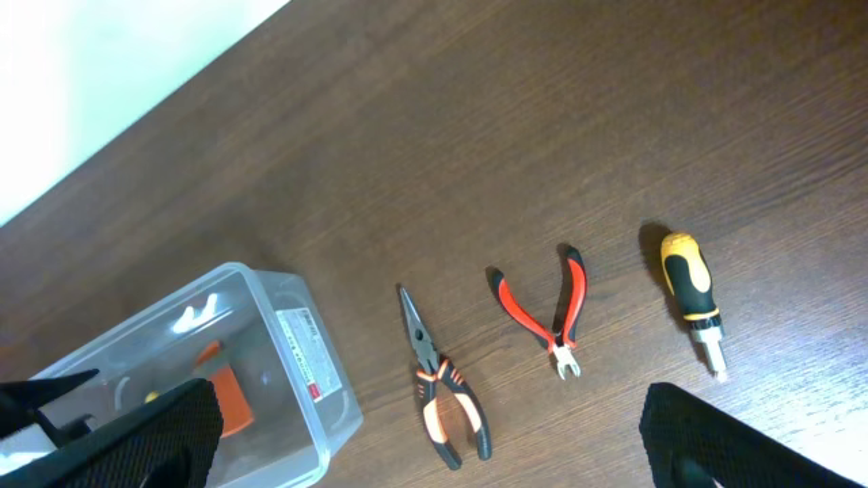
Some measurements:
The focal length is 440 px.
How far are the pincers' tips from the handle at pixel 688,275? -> around 30.6 cm
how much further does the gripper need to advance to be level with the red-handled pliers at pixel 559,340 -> around 23.4 cm
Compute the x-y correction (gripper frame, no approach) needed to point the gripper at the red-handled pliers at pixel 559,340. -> 10.8 cm right, then 16.0 cm down
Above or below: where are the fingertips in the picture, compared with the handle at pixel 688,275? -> below
